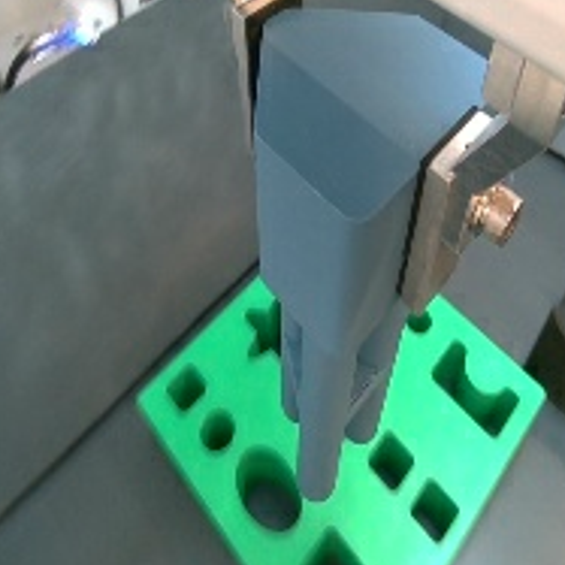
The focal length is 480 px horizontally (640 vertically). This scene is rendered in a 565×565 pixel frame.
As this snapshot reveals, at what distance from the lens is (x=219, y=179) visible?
47.2cm

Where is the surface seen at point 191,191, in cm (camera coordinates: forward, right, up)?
(45.3, -8.5, 6.4)

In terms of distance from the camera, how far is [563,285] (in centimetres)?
46.8

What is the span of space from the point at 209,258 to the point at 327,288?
1.157 ft

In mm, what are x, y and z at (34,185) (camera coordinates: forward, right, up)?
(337, -171, 50)

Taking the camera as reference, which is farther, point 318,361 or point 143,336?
point 143,336

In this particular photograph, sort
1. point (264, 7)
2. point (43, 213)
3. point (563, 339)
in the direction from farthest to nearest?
1. point (563, 339)
2. point (43, 213)
3. point (264, 7)

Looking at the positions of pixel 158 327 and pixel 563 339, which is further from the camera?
pixel 158 327

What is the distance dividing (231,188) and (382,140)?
1.218ft

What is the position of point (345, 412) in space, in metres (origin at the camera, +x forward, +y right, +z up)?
(0.177, 0.024, -0.037)

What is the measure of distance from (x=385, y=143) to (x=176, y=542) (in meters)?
0.330

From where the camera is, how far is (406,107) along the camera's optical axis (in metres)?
0.125

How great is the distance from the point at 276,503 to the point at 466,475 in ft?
0.484

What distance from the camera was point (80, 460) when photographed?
41.3 centimetres

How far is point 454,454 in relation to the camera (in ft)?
1.119

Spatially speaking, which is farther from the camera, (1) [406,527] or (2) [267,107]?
(1) [406,527]

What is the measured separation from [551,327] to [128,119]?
36.7 cm

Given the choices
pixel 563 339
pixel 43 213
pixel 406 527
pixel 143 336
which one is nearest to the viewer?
pixel 406 527

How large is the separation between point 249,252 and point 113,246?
142mm

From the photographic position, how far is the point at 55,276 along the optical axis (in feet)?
1.200

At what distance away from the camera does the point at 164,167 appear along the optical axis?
426mm

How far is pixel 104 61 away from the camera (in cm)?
36.2

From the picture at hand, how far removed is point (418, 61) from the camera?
0.136 m
